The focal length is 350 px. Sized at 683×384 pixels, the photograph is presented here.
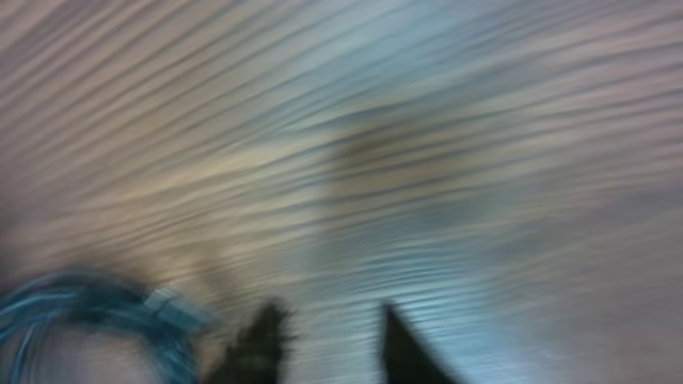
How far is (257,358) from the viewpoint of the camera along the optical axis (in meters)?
0.072

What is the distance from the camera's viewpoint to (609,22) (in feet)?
0.430

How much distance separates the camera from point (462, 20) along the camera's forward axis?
139 mm

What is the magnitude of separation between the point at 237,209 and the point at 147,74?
7.8cm

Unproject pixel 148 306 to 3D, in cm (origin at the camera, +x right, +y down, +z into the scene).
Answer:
(-10.8, 6.6, 19.6)

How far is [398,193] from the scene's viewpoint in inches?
6.24

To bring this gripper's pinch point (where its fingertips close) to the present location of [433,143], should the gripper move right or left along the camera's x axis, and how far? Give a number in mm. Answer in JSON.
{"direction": "right", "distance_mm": 42}

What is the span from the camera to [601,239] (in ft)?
0.485

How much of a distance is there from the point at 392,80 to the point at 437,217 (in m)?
0.064

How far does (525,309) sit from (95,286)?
232 millimetres

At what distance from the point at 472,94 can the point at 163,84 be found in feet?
0.468

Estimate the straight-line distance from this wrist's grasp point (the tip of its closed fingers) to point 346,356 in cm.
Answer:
10.1

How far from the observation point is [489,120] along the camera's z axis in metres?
0.145

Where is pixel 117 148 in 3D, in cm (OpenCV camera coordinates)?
(-11.4, -2.2, 17.8)

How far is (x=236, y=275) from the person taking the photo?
18.2 centimetres

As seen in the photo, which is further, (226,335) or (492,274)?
(226,335)

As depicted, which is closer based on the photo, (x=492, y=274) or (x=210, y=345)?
(x=492, y=274)

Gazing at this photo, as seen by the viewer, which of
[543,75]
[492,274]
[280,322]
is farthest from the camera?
[280,322]

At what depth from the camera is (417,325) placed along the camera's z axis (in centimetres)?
17.1

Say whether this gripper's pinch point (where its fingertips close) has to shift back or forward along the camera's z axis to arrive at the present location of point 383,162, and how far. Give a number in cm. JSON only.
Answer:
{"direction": "forward", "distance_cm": 6.2}

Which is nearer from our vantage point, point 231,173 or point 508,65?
point 508,65

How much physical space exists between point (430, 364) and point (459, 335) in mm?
121

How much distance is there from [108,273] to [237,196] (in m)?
0.095

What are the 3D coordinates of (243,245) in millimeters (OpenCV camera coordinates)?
(-48, 28, 177)

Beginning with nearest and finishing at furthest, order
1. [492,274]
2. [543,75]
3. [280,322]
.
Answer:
[543,75]
[492,274]
[280,322]

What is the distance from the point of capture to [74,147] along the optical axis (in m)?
0.182

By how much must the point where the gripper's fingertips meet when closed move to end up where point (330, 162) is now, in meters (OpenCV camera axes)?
(-0.004, -0.048, 0.066)
